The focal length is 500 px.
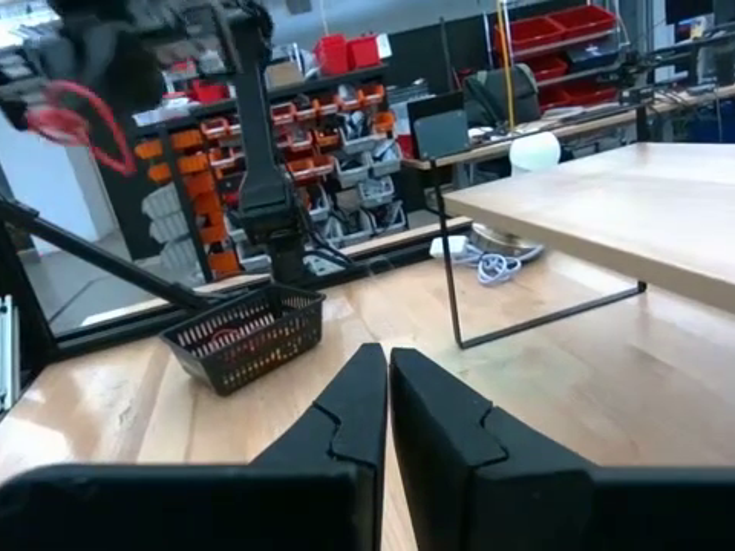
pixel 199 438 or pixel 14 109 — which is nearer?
pixel 14 109

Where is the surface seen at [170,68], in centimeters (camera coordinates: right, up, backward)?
(-14.5, 15.3, -35.7)

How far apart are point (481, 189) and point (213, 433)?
30.5 centimetres

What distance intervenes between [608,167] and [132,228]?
3.58 metres

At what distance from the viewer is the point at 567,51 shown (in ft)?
12.25

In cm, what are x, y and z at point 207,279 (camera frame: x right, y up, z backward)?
(-84.2, -2.1, -255.6)

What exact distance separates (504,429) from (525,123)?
281.3 centimetres

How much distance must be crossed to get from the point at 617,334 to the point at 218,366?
1.179 feet

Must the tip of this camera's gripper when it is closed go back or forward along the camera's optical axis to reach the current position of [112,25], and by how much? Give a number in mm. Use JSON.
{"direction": "forward", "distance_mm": 204}

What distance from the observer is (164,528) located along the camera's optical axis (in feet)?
0.11

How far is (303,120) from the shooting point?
2076 mm

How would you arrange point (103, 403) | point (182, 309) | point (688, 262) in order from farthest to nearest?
point (182, 309), point (103, 403), point (688, 262)

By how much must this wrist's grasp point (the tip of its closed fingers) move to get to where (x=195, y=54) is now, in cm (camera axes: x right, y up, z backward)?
(-12.7, 17.7, -23.8)

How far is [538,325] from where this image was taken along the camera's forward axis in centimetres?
48.5

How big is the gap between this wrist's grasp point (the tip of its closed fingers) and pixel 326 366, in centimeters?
39.2

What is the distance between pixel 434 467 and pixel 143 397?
50.9 cm

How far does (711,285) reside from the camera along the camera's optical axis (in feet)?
0.63

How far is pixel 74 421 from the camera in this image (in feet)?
1.59

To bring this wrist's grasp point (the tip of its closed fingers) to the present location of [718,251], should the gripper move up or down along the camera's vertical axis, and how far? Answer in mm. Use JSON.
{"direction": "up", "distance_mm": 29}

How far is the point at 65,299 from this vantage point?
3433 mm

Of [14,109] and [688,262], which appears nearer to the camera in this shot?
[688,262]

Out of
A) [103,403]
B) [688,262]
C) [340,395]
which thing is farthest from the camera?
[103,403]

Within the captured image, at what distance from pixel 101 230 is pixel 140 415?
3958 mm

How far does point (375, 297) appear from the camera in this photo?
2.086ft

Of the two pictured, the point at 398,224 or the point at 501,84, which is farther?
the point at 501,84

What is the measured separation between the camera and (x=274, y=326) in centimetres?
49.7

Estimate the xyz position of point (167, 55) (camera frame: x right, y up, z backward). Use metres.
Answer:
(-0.140, 0.154, -0.339)
